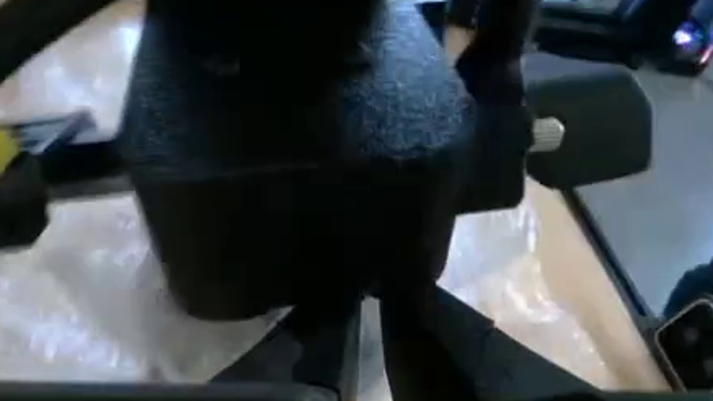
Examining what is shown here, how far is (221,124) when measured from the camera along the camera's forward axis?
0.279 ft

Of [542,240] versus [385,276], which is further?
[542,240]

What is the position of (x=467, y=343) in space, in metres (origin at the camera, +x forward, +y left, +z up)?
(0.072, -0.015, -0.019)

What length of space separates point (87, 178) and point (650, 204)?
190.4 cm

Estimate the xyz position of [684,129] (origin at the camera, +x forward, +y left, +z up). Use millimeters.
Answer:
(2195, -1313, 286)

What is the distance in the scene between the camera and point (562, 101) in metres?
0.148

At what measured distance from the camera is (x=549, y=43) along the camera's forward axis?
2.163 feet

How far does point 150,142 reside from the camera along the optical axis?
0.268ft

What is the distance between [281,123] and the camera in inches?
3.39

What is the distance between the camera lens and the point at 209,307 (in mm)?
93

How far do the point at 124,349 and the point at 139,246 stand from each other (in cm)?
6.8

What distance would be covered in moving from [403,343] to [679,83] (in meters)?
2.908

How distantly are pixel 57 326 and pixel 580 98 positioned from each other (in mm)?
257

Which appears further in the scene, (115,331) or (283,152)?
(115,331)

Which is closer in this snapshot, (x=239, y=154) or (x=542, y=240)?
(x=239, y=154)

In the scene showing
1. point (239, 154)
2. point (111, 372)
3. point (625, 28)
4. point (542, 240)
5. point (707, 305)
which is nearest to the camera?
point (239, 154)

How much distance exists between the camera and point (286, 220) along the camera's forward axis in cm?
8.5

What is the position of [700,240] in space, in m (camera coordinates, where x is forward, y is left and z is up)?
(1.668, -1.044, -0.121)

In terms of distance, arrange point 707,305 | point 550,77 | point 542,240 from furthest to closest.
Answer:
point 542,240
point 707,305
point 550,77

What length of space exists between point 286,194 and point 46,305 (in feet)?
0.799

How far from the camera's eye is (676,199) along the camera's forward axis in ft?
5.909

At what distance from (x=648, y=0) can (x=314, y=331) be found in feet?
2.428

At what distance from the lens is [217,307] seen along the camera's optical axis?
0.093 m
